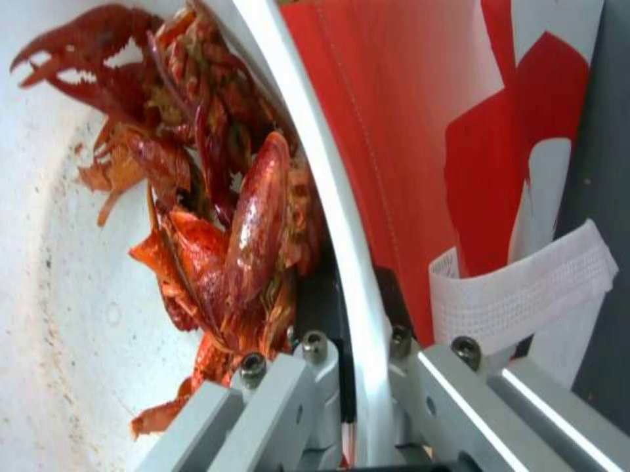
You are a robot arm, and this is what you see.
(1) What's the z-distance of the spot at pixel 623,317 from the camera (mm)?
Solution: I'd say 279 mm.
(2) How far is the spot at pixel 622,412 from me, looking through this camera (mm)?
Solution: I'd say 287 mm.
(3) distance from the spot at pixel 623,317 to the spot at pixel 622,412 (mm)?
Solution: Straight line: 67 mm.
